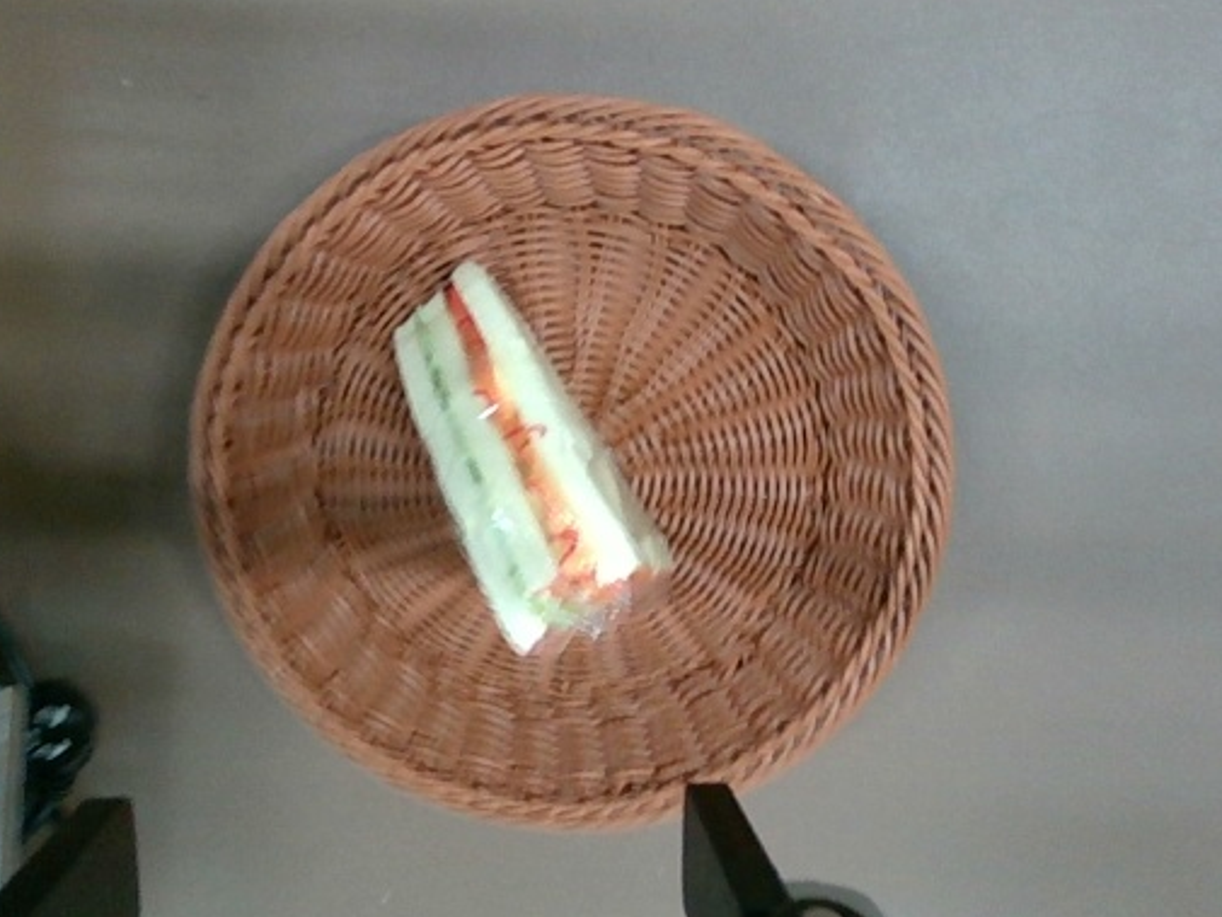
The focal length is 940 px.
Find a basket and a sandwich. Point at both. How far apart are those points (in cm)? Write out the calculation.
Basket: at (836, 286), depth ≈ 34.7 cm
Sandwich: at (521, 458), depth ≈ 31.6 cm
Offset in the image plane ≈ 13.2 cm
Depth offset = 34.7 − 31.6 = 3.1 cm
Total distance = √(offset in the image plane² + depth offset²) = √(13.2² + 3.1²) = 13.6 cm
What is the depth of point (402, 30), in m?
0.372
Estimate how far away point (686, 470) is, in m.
0.396
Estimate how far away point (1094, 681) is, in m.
0.433
